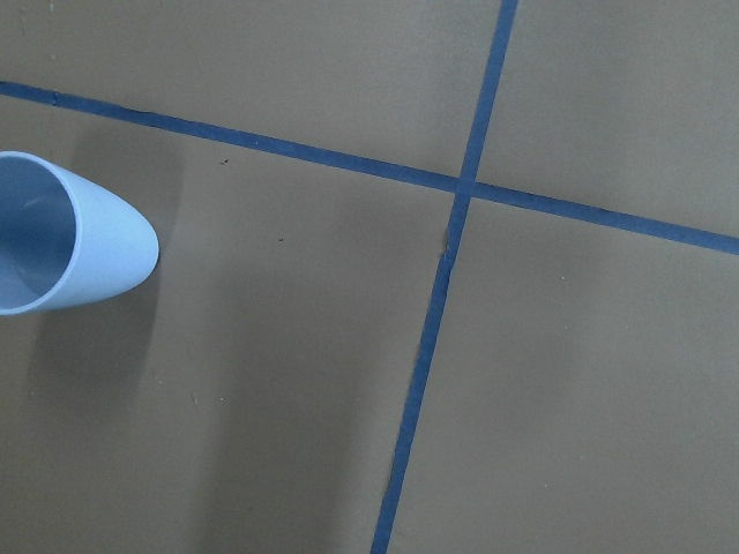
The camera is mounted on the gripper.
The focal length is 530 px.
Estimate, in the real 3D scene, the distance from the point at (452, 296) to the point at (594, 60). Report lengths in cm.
17.5

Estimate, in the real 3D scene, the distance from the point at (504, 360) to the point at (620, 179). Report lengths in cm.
13.6

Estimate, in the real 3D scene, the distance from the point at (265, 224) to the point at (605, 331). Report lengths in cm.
22.8

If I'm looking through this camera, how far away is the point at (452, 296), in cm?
34.2

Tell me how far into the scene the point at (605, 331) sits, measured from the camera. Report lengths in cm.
33.4

